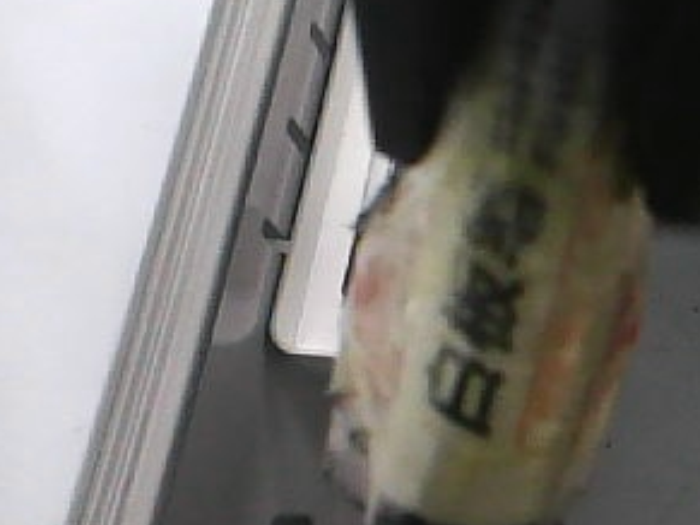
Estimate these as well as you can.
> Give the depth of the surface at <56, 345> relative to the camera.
about 26.1 cm
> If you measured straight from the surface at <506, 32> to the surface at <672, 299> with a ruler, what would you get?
about 103.7 cm
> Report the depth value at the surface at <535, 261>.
about 9.0 cm
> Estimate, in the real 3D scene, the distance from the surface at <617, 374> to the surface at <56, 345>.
about 18.0 cm
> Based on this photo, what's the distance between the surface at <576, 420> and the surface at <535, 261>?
about 1.6 cm
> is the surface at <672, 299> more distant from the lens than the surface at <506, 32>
yes
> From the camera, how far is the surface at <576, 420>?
about 9.7 cm
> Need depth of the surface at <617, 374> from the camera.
about 10.2 cm
